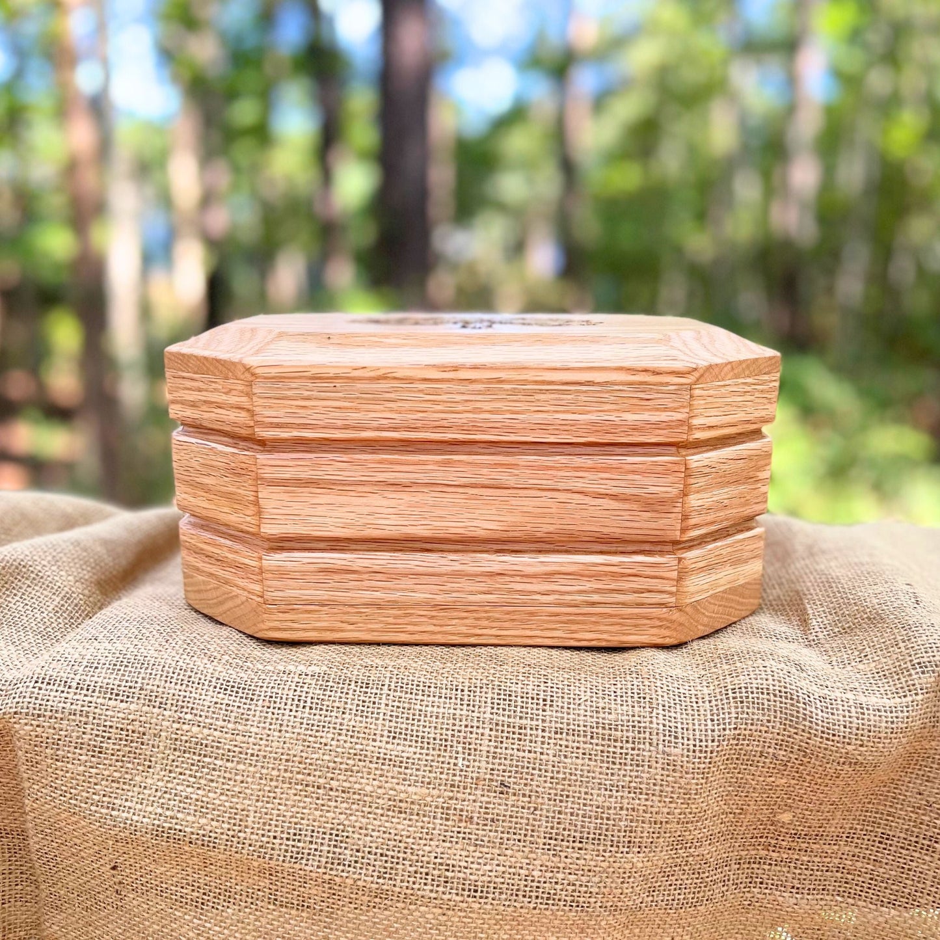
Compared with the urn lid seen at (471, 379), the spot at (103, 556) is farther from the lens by 12.8 cm.
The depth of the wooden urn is 57.8 cm.
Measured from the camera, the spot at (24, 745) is 57.5 cm away.
